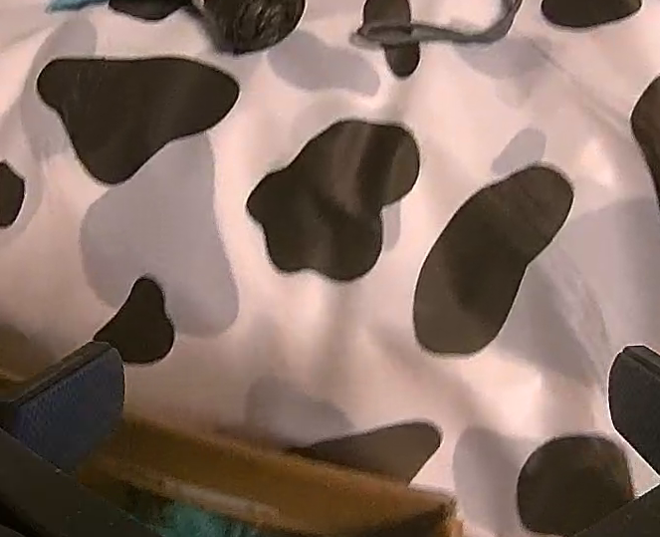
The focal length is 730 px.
* **straight-line distance the surface at (x=616, y=334) to the surface at (x=439, y=72) (millimeters):** 140
* **camera depth of the surface at (x=439, y=72) (millimeters):** 321
* **the surface at (x=326, y=439) camera range (millimeters):** 282
